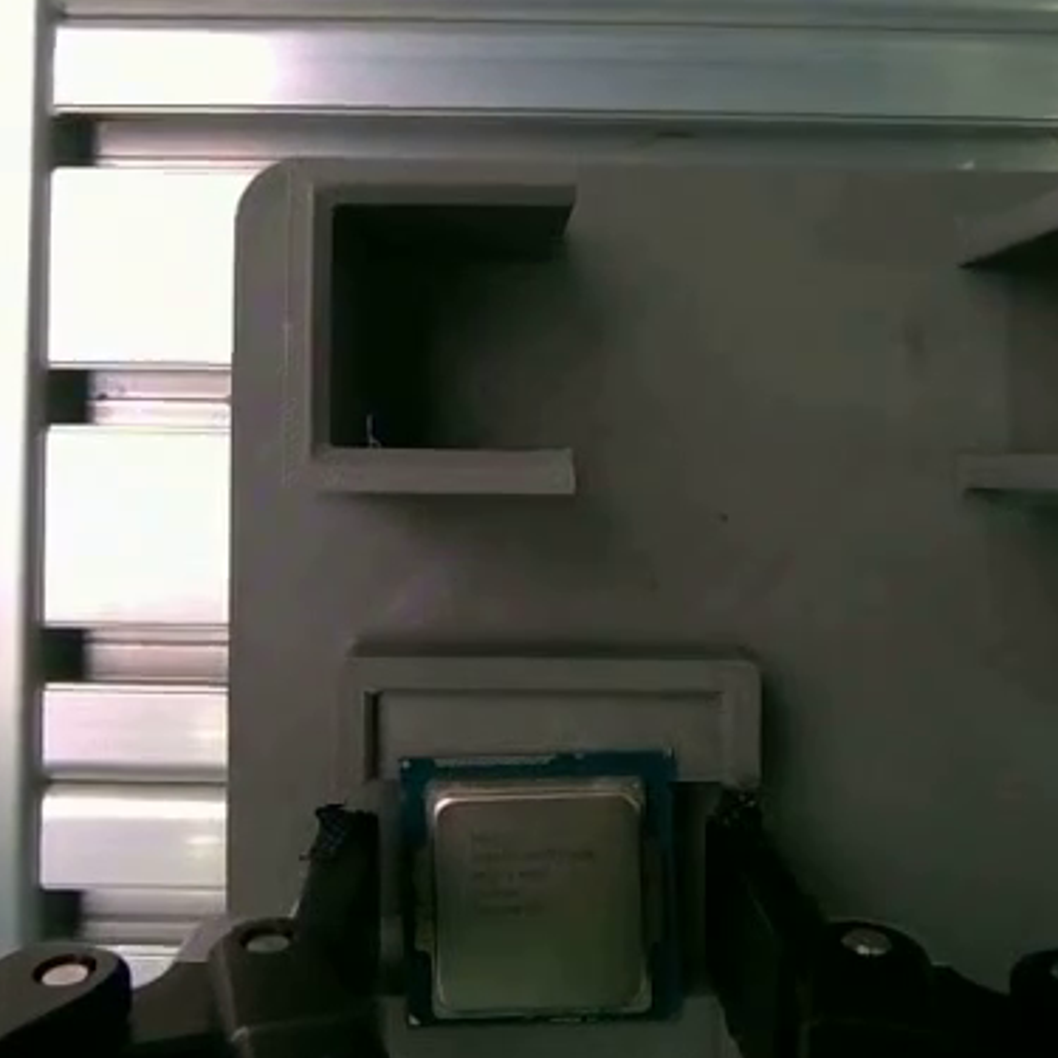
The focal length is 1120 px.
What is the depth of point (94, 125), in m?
0.177
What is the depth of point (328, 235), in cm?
12.9
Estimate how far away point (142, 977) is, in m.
0.169
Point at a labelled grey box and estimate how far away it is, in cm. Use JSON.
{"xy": [407, 706], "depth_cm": 15.6}
